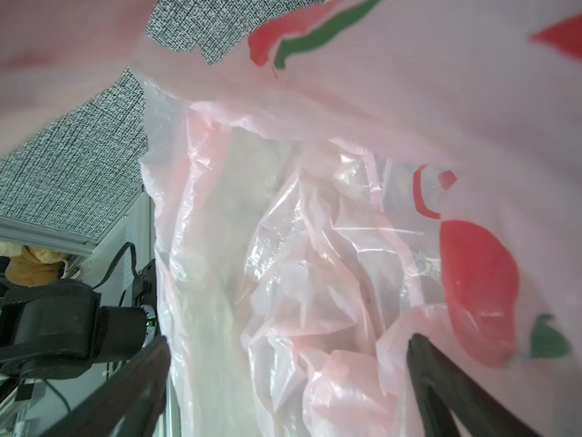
The spot at (58, 130) or the spot at (120, 171): which one is farther away from the camera? Reply in plain English.

Looking at the spot at (58, 130) and the spot at (120, 171), the one further back is the spot at (120, 171).

The spot at (26, 247) or the spot at (44, 330): which one is farther away from the camera? Reply in plain English.

Looking at the spot at (26, 247) and the spot at (44, 330), the one further back is the spot at (26, 247).

The spot at (16, 322) or the spot at (337, 327): which one is farther away from the camera? Reply in plain English.

Looking at the spot at (16, 322) and the spot at (337, 327), the one further back is the spot at (16, 322).

